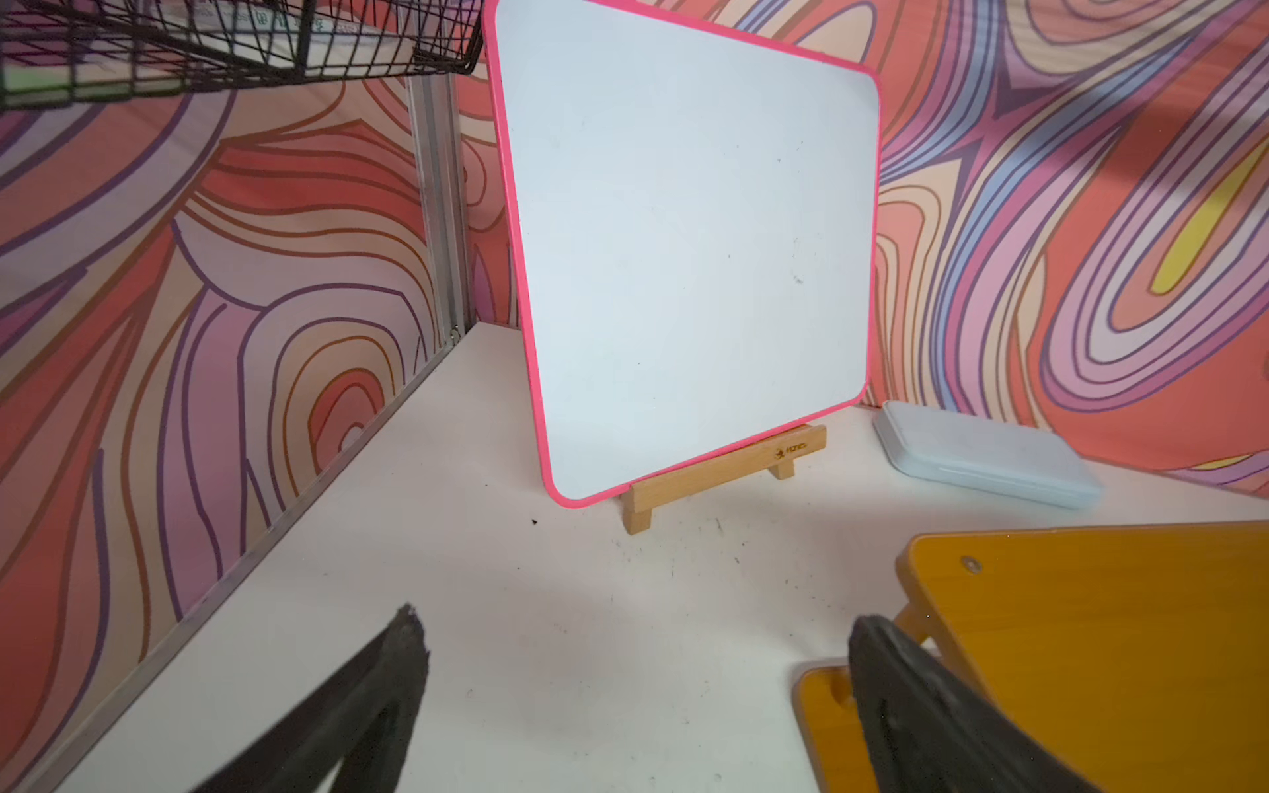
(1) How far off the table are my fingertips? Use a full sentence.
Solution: To bring its tips level with the table, the hand must descend 7.8in.
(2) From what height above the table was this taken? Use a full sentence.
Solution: The camera is 11.6in above the table.
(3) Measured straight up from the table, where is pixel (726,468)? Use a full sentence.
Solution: Pixel (726,468) is 2.1in above the table.
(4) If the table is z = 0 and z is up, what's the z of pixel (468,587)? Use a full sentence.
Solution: Pixel (468,587) is 0.0in above the table.
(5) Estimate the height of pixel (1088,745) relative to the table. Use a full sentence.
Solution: Pixel (1088,745) is 5.8in above the table.
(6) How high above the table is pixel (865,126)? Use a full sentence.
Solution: Relative to the table, the height of pixel (865,126) is 10.2in.
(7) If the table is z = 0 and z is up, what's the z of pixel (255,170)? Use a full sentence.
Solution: Relative to the table, the height of pixel (255,170) is 7.5in.
